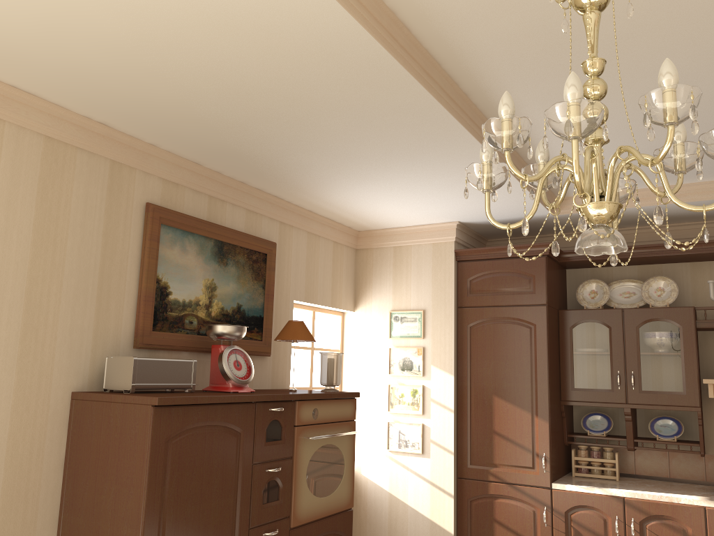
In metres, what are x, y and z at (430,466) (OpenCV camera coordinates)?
(0.49, 1.31, 4.10)

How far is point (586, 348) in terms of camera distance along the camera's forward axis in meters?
4.05

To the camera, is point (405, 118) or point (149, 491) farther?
point (405, 118)

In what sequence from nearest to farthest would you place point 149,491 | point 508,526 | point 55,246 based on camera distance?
point 149,491 < point 55,246 < point 508,526

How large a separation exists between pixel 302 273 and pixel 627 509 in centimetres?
237

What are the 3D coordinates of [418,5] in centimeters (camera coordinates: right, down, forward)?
(19, -82, 194)

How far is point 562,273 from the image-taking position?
14.3 feet

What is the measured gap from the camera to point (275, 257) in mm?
3731

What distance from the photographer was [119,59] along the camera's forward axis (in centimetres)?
213

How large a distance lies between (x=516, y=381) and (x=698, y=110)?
6.43ft

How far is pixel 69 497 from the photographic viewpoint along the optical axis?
8.05 feet

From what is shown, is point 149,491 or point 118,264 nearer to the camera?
point 149,491

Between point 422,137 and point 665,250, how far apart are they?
2.05 meters

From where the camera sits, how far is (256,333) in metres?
3.56

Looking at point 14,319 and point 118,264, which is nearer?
point 14,319

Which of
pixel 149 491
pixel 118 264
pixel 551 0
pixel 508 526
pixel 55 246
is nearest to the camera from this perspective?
pixel 551 0

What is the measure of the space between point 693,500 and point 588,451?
0.87m

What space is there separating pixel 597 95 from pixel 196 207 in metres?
2.37

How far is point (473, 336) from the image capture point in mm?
4133

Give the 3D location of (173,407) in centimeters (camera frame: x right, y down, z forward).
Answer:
(-71, 54, 239)

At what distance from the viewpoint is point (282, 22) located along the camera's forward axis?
6.16 ft

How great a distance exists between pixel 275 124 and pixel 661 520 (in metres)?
2.97

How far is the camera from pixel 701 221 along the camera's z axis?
4.05 metres
